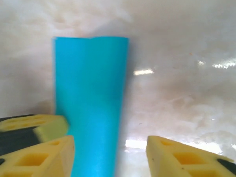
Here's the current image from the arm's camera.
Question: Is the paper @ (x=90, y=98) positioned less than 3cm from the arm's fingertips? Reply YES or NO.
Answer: NO

